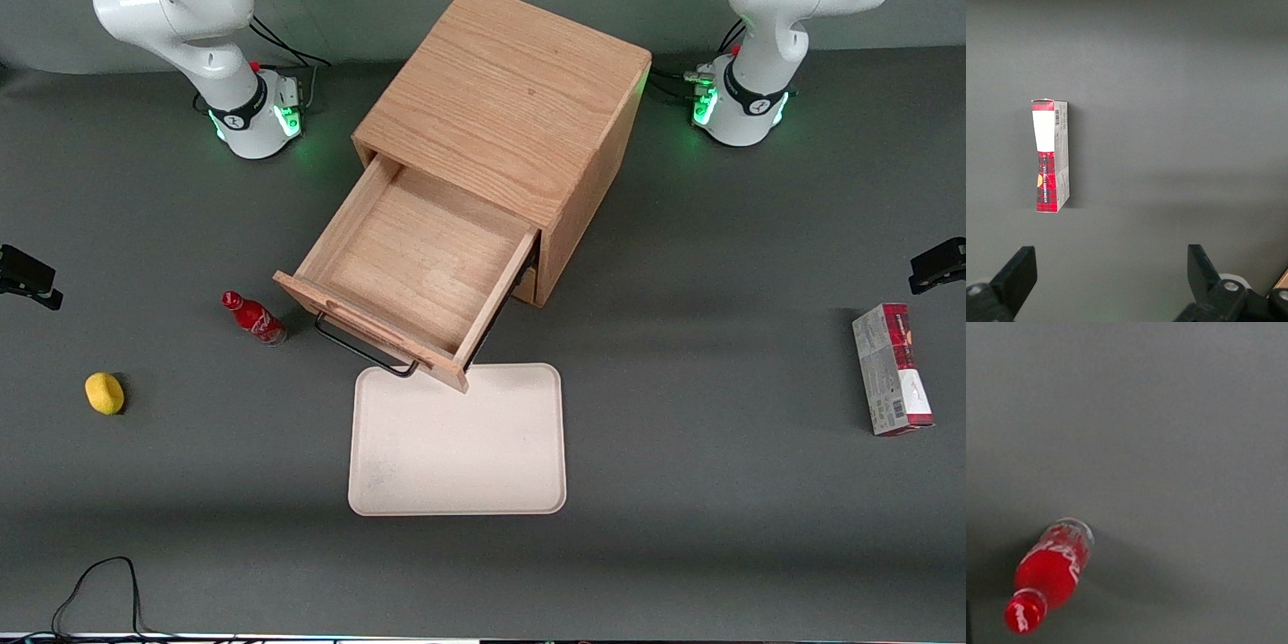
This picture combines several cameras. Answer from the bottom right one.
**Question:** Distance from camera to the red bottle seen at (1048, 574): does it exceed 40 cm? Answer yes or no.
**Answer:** Yes

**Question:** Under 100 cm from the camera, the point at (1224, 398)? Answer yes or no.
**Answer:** Yes

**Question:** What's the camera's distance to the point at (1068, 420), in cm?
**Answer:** 60.2 cm or so.

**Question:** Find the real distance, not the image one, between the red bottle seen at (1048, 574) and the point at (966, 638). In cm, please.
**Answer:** About 34.0 cm, straight-line.

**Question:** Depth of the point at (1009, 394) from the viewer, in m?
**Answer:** The depth is 0.601 m.

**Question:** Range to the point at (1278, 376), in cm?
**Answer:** Estimated at 57.6 cm.

